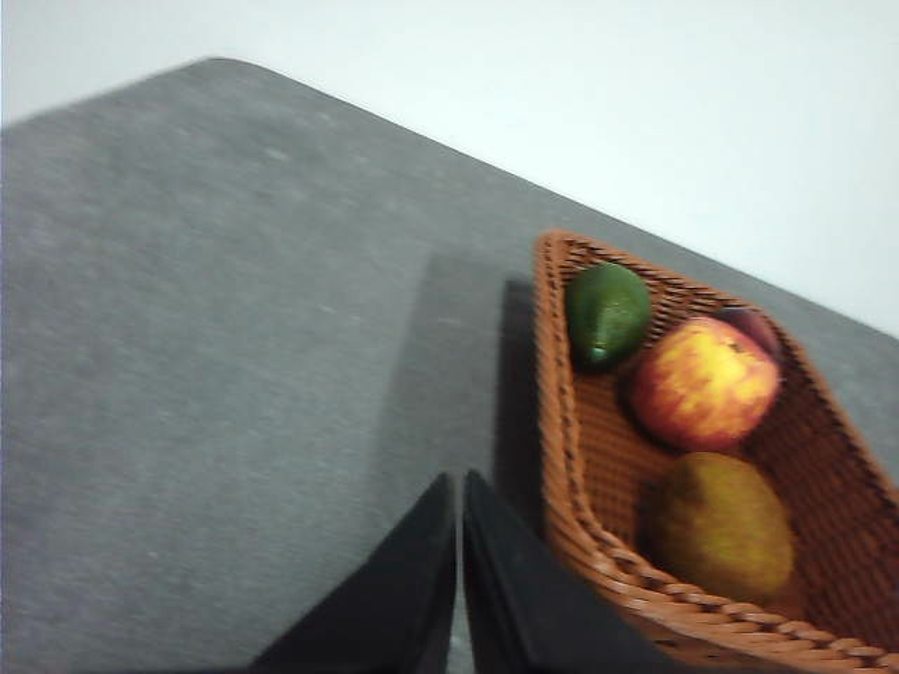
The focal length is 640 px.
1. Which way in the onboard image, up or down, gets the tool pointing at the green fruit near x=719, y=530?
Down.
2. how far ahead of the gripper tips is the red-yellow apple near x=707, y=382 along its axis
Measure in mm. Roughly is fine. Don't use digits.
One hundred ninety-five millimetres.
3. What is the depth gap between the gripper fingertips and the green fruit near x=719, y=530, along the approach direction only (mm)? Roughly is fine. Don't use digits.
One hundred seven millimetres.
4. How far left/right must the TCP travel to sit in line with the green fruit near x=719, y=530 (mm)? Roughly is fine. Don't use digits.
Right: one hundred two millimetres.
